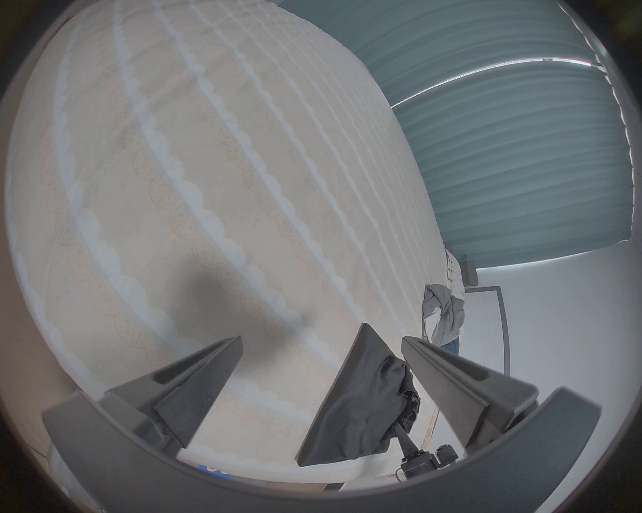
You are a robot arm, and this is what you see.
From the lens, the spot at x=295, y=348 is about 16.1 cm away.
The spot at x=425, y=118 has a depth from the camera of 96.0 cm.
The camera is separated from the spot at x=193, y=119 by 11.0 cm.
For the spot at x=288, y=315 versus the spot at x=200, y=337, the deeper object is the spot at x=288, y=315.
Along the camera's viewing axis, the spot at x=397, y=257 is 38.4 cm out.
